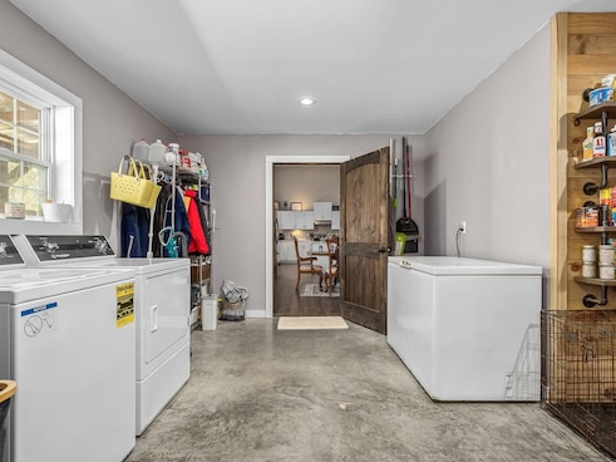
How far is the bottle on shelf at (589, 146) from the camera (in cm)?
205.3
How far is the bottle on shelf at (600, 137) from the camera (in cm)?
199.3
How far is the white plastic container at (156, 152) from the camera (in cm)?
340.6
